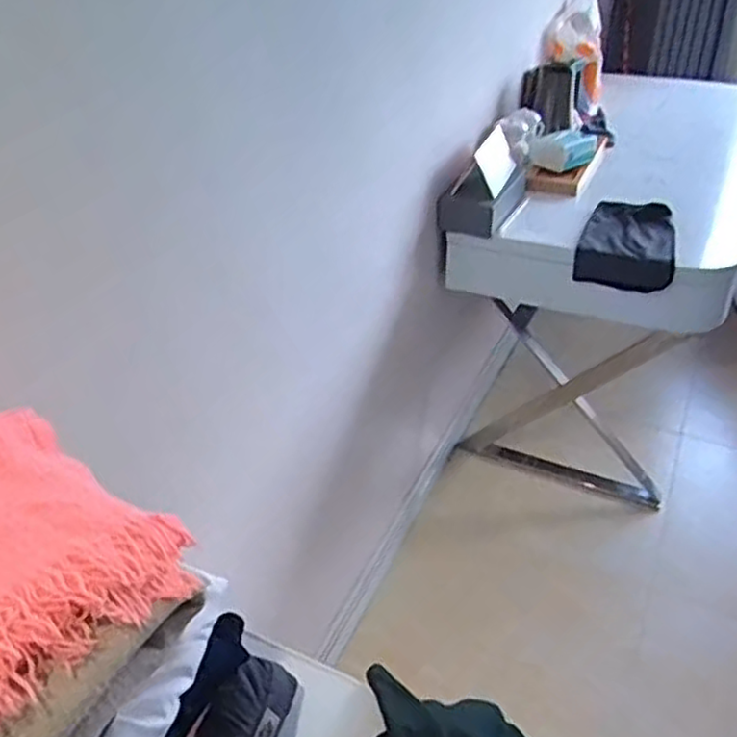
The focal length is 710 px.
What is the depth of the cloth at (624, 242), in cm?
148.4
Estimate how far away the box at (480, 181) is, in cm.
155.3
